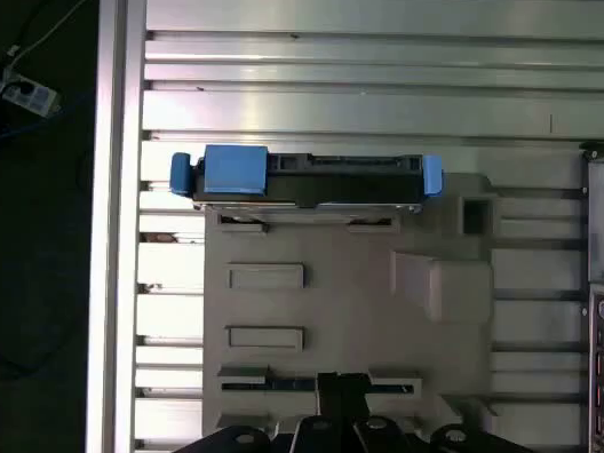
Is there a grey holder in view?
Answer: yep
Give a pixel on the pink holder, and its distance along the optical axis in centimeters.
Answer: not visible
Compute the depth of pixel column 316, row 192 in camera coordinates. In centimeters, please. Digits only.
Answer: 19.6
